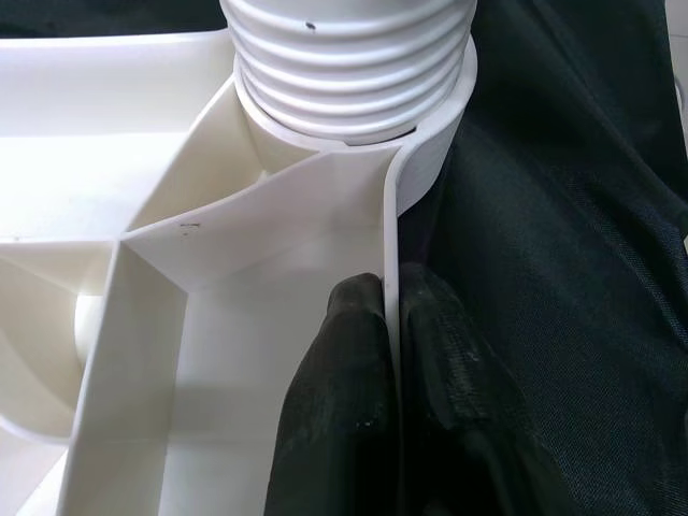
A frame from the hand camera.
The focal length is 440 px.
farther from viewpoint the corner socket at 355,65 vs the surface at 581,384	The surface at 581,384.
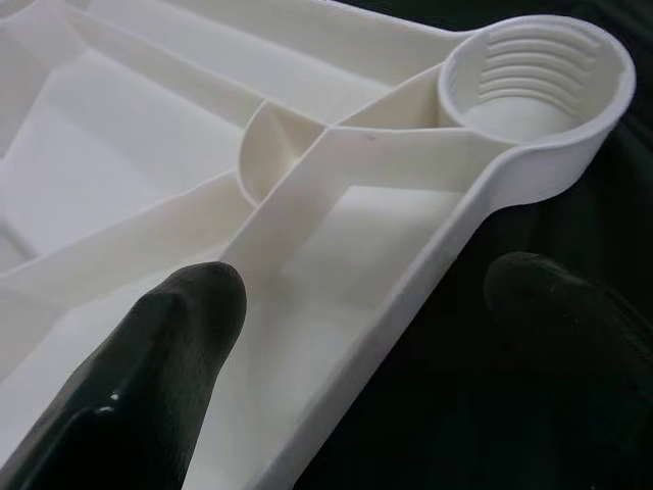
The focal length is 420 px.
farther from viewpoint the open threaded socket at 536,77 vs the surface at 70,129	The surface at 70,129.
